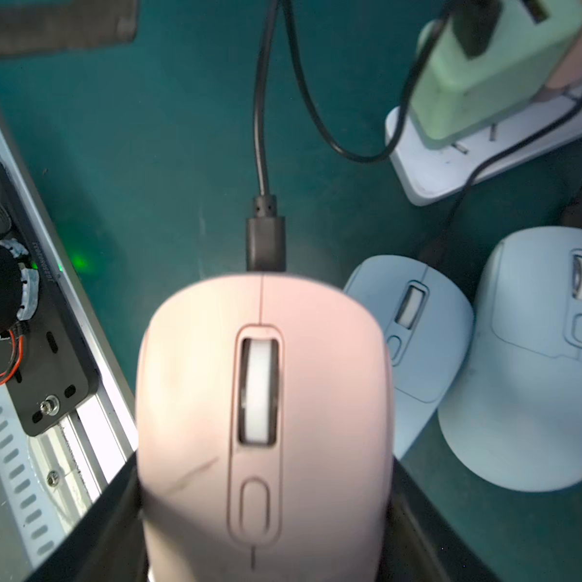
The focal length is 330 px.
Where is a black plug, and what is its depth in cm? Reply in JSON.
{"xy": [475, 19], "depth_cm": 10.1}
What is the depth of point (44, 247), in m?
0.243
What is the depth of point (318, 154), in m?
0.190
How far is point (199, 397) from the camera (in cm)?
7.5
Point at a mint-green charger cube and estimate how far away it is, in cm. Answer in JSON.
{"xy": [468, 91], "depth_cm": 11.5}
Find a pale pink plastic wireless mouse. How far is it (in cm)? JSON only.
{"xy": [265, 384], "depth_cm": 7.3}
